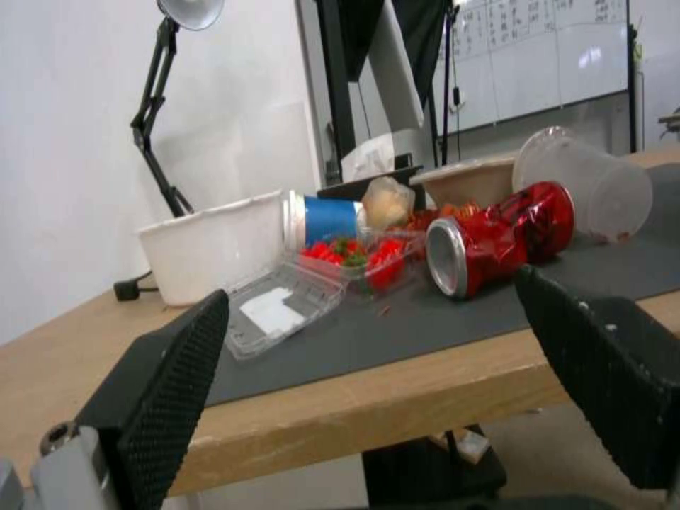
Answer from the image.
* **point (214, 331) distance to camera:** 11.1 centimeters.
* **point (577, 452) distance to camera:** 118.3 centimeters.
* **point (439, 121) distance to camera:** 259.1 centimeters.
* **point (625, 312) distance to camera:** 8.5 centimeters.
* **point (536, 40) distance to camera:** 250.5 centimeters.
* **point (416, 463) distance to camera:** 117.3 centimeters.
